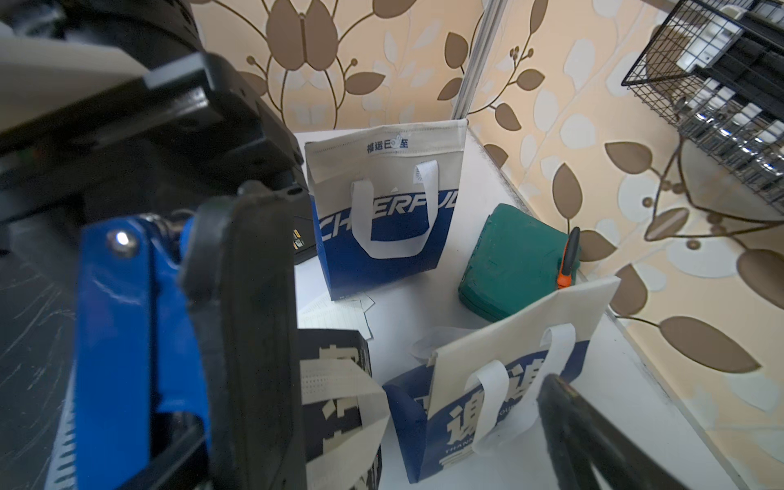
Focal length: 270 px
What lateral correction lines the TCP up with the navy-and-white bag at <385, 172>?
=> Left by 0.7 inches
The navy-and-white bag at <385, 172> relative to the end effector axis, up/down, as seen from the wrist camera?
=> Up by 0.4 inches
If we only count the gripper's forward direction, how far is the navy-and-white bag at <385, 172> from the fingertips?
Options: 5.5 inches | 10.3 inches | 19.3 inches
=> 10.3 inches
